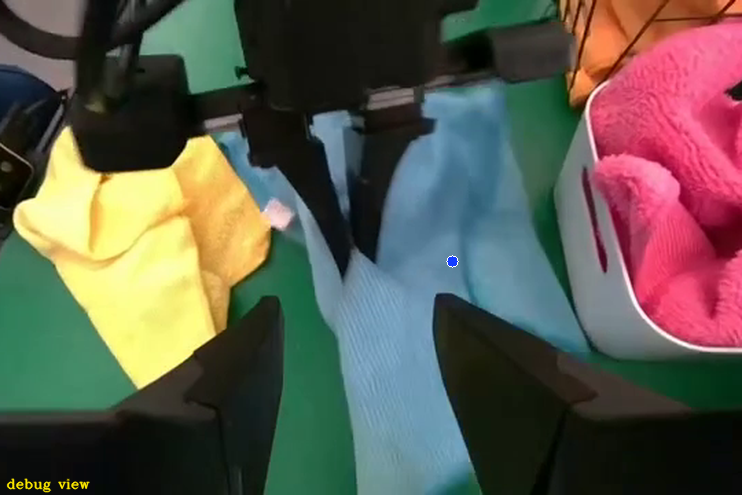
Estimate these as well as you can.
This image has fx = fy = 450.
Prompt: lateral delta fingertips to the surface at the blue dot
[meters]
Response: 0.078 m to the right

